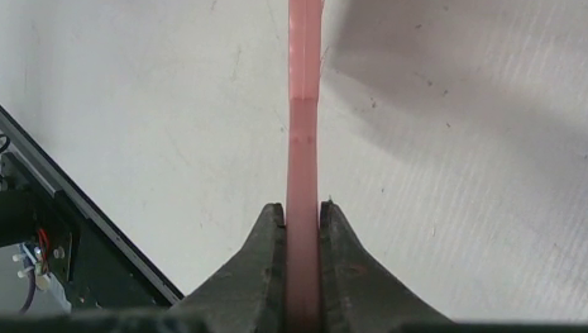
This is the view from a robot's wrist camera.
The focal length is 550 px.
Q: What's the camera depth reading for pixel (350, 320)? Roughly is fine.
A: approx. 7 cm
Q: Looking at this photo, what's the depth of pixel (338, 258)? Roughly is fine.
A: approx. 10 cm
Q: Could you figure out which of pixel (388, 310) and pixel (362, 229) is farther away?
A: pixel (362, 229)
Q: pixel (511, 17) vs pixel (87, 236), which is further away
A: pixel (87, 236)
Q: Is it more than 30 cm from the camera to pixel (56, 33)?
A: yes
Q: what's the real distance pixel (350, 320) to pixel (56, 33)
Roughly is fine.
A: approx. 56 cm
